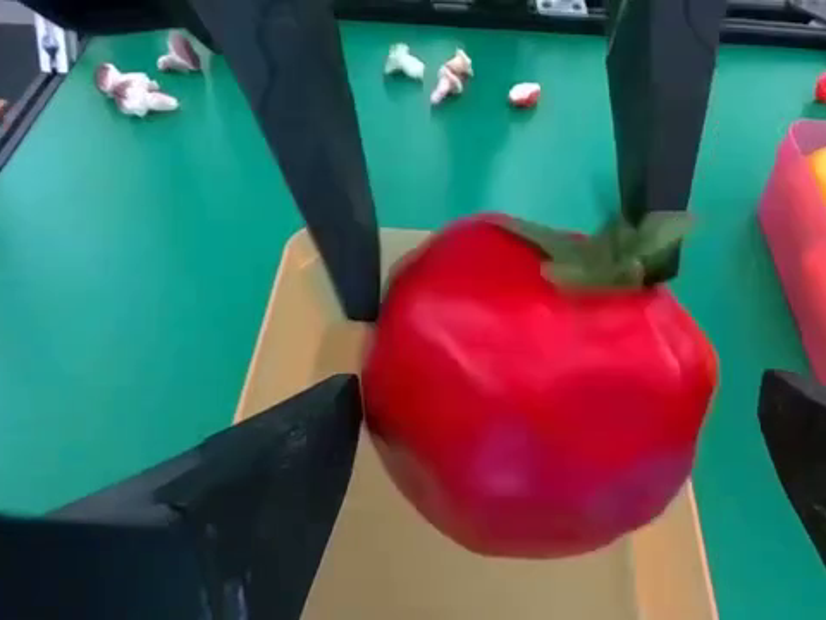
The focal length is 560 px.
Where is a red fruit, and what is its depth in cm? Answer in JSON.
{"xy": [539, 381], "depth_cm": 8.6}
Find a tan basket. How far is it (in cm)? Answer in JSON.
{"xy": [398, 574], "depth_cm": 25.6}
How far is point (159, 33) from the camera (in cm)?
49.2
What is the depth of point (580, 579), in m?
0.261
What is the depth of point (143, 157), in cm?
40.2
